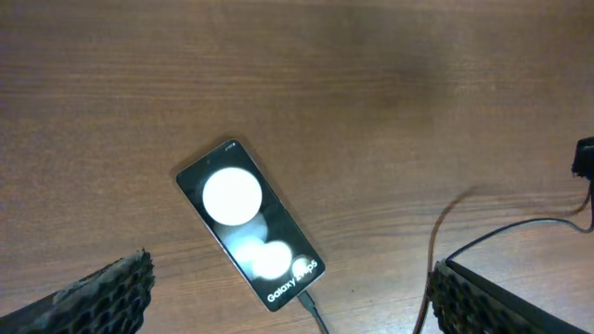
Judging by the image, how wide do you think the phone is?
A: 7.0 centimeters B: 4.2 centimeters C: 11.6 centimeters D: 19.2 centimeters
A

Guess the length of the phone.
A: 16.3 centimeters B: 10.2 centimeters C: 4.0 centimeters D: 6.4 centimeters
A

